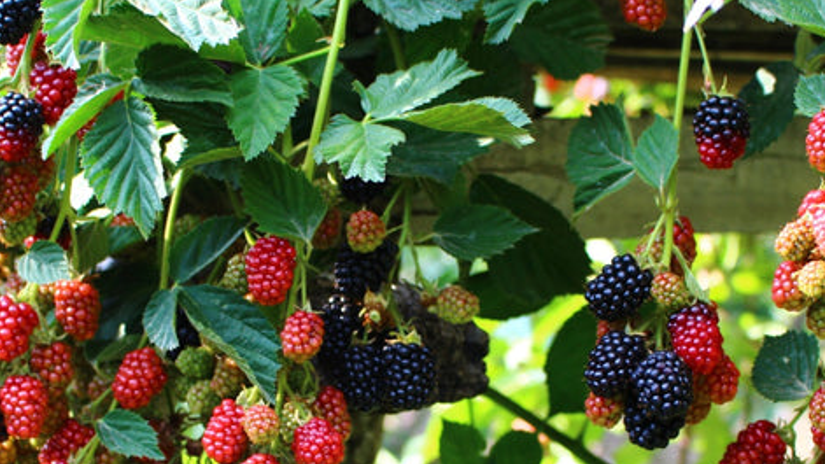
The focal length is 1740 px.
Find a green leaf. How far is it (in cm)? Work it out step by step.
Location: (126, 161)
Edge pixels: (116, 102), (144, 235)
Apparent span = sqrt((144 - 116)^2 + (235 - 102)^2) = 136 px
Physical span ≈ 3.4 cm
Distance = focal length * physical span / apparent span = 1740 * 3.4 / 136 = 43.5 cm
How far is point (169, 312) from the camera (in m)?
0.455
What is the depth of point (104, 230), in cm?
48.6
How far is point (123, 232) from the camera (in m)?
0.498
